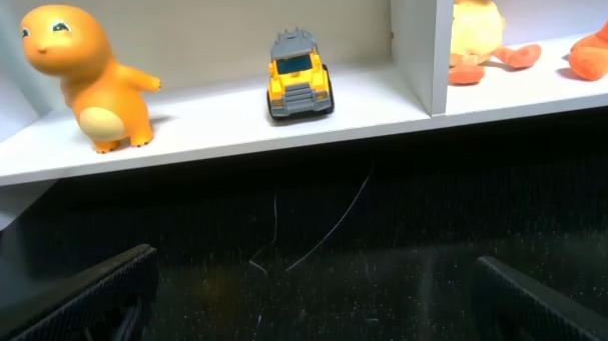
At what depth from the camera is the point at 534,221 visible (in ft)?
0.940

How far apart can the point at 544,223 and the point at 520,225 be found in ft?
0.064

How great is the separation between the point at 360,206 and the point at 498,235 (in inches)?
4.94

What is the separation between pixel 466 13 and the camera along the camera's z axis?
0.326 metres

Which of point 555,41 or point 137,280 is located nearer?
point 137,280

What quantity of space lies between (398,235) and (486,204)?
94 mm

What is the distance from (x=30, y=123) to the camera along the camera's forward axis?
46.3cm

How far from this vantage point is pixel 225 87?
1.444ft

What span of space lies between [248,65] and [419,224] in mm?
308

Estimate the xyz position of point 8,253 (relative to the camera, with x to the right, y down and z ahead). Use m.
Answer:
(-0.349, 0.098, 0.372)

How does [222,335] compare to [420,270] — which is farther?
[420,270]

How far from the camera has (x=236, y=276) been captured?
0.290m

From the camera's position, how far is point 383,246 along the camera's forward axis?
0.292 metres

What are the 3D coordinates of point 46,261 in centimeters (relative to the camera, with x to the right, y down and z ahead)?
(-28.5, 10.1, 34.9)

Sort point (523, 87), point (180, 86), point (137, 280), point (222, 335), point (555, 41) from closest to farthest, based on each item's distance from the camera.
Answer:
1. point (137, 280)
2. point (222, 335)
3. point (523, 87)
4. point (555, 41)
5. point (180, 86)

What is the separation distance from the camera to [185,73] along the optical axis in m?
0.463

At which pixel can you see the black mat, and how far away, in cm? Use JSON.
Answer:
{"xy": [315, 231], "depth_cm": 32.2}

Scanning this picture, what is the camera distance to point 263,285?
0.278 m
